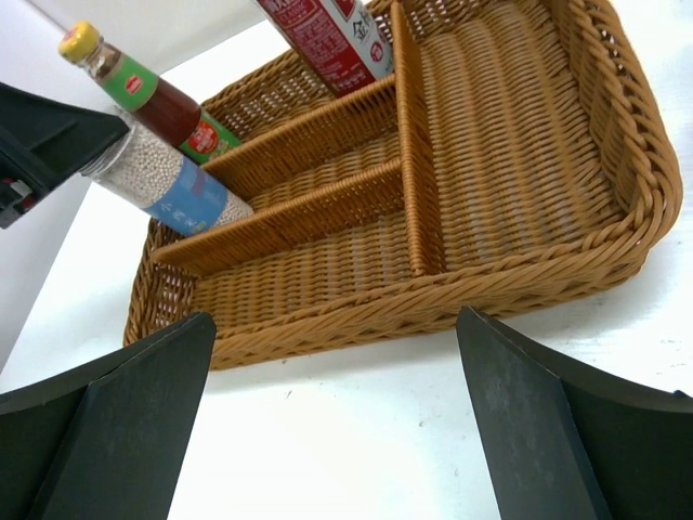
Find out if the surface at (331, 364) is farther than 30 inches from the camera no
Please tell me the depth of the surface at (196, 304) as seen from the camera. Seen from the camera, the surface at (196, 304) lies at a depth of 16.1 inches.
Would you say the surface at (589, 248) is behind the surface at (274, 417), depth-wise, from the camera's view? no
